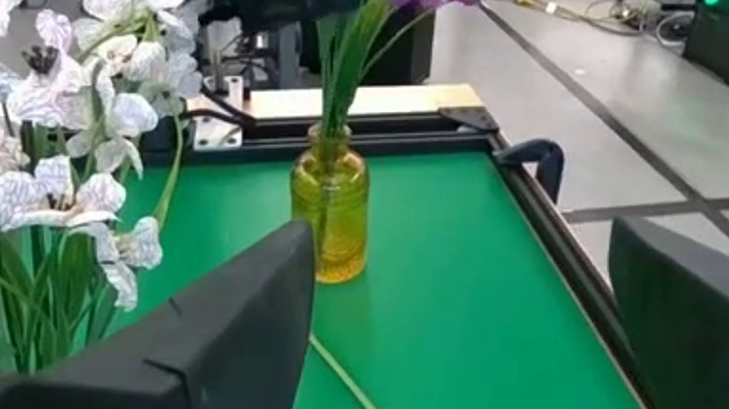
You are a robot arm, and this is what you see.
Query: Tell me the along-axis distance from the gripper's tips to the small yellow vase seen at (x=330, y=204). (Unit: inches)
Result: About 13.7 inches.
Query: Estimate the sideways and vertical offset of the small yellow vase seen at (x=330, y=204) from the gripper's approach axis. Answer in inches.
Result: 2.3 inches to the left, then 6.2 inches down.
